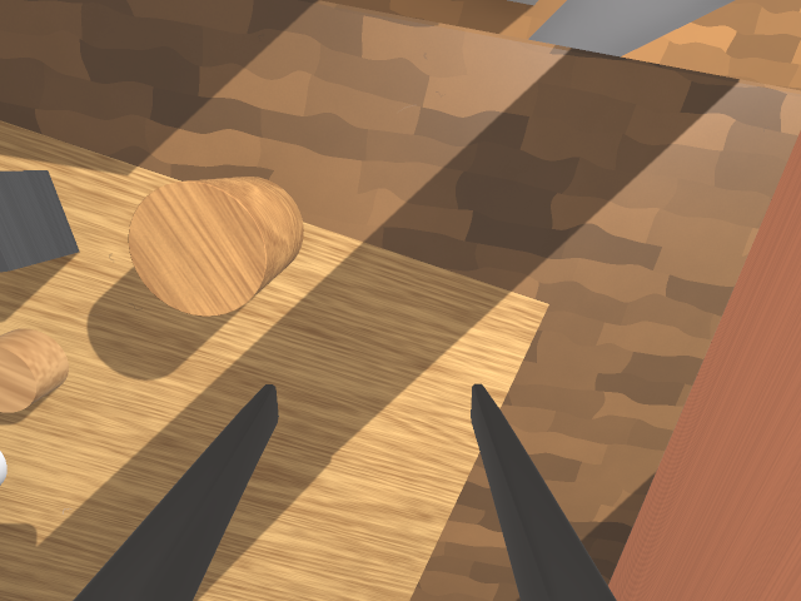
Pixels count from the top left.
[INFO] finger alignment to the cylinder at pixel (214, 242): 2.2 in left / 2.3 in up
[INFO] the surface at (535, 61) lateral offset from the jaws: 2.7 in right
[INFO] fingers to the cylinder at pixel (29, 368) forward along the approach axis: 1.9 in
[INFO] end effector lateral offset to the cylinder at pixel (29, 368): 6.8 in left
